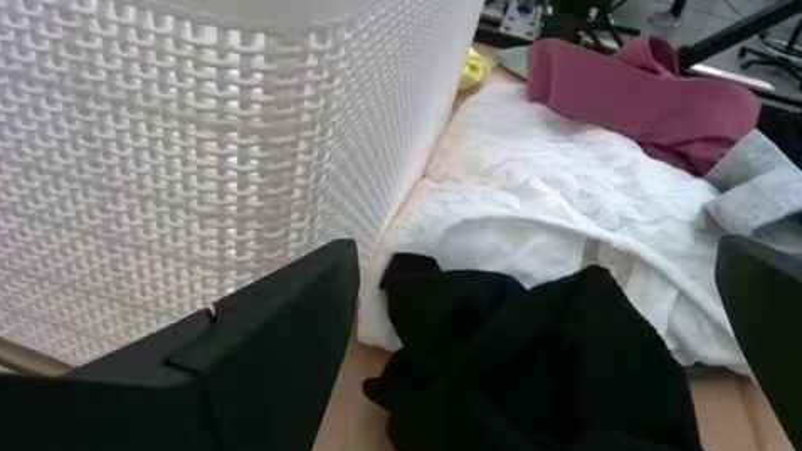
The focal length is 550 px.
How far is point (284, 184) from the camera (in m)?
0.131
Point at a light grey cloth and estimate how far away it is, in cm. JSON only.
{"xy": [775, 207], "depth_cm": 26.4}
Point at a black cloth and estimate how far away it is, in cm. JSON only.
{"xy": [533, 372], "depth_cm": 23.2}
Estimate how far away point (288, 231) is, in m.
0.142
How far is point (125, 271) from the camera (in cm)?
14.3
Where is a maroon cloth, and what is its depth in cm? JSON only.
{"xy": [622, 93], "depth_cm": 44.5}
